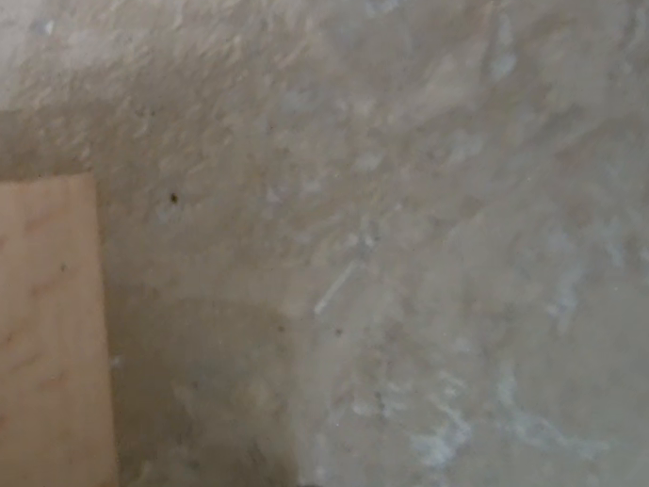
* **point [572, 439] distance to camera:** 12 centimeters
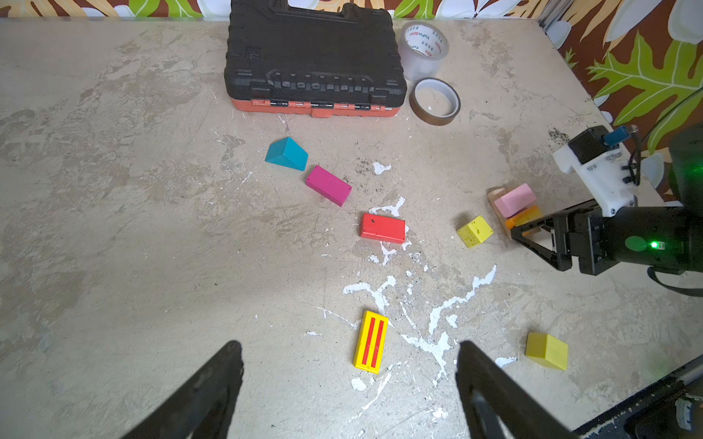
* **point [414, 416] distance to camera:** 28 centimeters
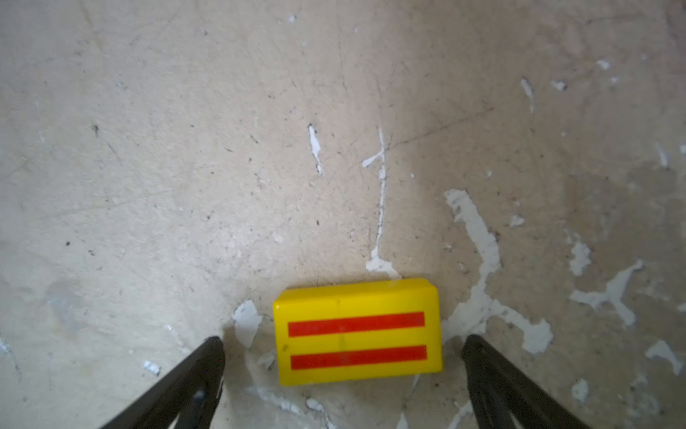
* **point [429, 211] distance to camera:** 10 centimeters
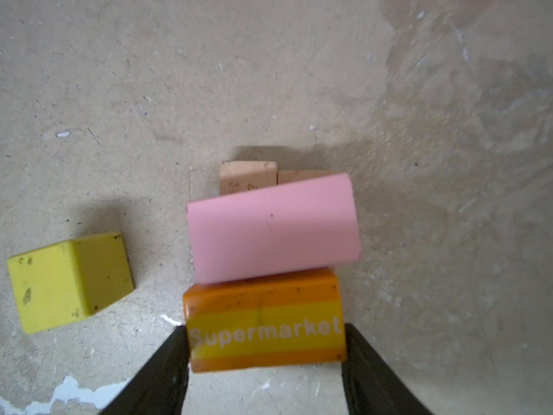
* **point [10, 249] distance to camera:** 12 centimeters
